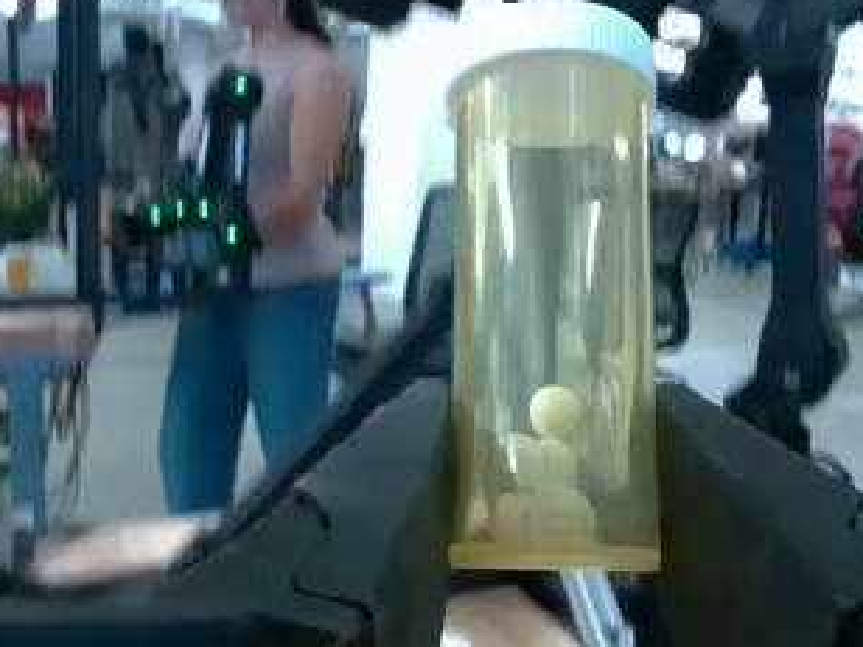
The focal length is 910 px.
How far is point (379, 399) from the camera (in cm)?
53.1
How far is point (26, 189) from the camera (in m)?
2.131
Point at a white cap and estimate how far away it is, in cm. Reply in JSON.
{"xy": [550, 23], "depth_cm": 10.5}
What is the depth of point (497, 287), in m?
0.103
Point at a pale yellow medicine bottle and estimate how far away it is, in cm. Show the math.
Location: (550, 93)
Opposite edges: (556, 1), (556, 569)
Span in pixels = 569 - 1 = 568 px
True span ≈ 6.4 cm
Distance from the camera = focal length × true span / span in pixels = 910 × 6.4 / 568 = 10.3 cm
